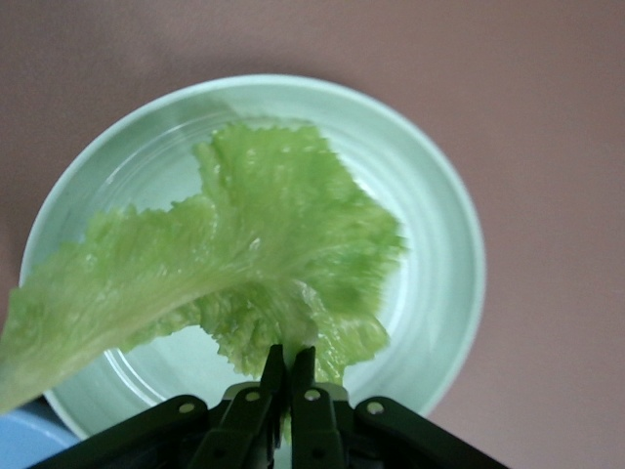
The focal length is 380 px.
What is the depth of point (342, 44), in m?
0.17
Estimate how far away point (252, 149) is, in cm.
14.7
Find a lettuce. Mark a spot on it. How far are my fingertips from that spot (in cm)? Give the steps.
Where the fingertips would meet: at (291, 381), depth ~ 16.4 cm
Lettuce: at (280, 254), depth ~ 14.9 cm
Ahead = object depth - fingertip depth = 14.9 - 16.4 = -1.5 cm
Right of the fingertips ~ -0.3 cm
Down from the fingertips ~ -5.6 cm
Distance = sqrt(ahead**2 + right**2 + down**2) = sqrt((-1.5)**2 + (-0.3)**2 + (-5.6)**2) = 5.8 cm
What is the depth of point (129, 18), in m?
0.15
